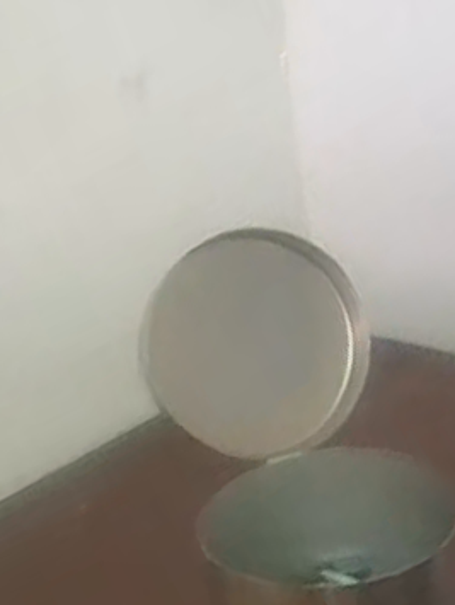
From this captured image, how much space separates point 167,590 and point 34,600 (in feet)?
0.385

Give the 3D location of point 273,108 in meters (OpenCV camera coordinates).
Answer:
(0.049, -0.206, 1.089)

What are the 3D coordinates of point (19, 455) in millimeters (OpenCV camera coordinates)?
(-195, 145, 955)

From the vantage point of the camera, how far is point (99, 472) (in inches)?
34.54

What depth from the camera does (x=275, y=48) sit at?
107.6cm

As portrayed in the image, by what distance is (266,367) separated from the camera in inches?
26.70

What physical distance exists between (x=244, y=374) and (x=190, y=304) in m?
0.060

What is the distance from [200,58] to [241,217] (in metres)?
0.169

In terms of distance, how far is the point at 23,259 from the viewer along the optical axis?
941mm

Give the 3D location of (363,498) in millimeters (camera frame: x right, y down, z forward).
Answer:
(93, 133, 681)

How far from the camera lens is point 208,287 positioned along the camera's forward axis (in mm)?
663

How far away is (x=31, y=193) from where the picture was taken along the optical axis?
940mm

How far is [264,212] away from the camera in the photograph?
1.100m

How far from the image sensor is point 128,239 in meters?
1.016

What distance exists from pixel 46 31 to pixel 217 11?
19.3 cm

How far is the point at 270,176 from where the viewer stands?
1094 mm

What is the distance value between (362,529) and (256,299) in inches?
6.85

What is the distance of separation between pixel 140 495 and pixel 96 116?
0.361m
